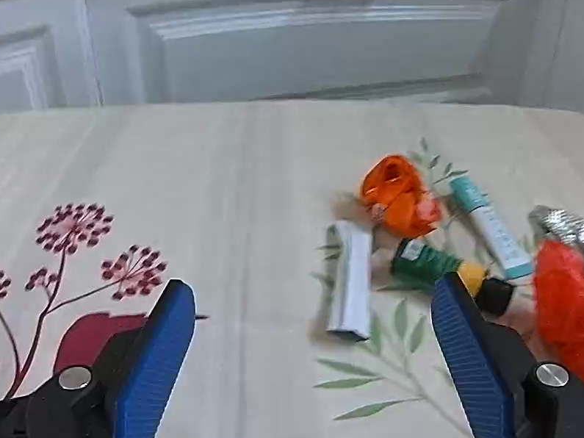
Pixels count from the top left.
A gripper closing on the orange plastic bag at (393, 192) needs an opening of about 39 mm.
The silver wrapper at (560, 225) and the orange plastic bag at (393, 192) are 123 mm apart.
